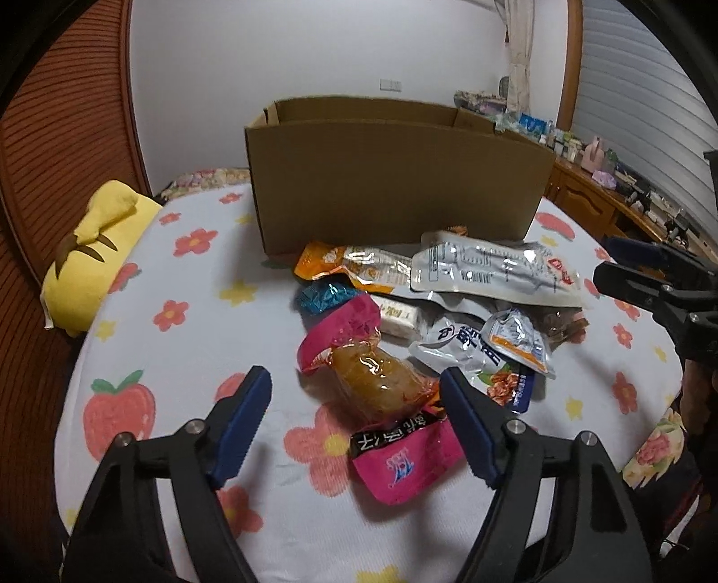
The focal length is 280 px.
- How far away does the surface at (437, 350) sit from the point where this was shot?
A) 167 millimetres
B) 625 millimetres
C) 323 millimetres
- A)
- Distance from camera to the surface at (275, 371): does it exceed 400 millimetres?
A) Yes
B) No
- B)
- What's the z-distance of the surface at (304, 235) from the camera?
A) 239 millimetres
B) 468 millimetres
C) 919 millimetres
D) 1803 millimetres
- A)
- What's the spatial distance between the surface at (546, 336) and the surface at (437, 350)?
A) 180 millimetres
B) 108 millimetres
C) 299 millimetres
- B)
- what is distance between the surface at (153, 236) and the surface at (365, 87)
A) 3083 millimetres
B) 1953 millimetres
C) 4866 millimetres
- B)
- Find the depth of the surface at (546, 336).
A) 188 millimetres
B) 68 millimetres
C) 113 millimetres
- A)
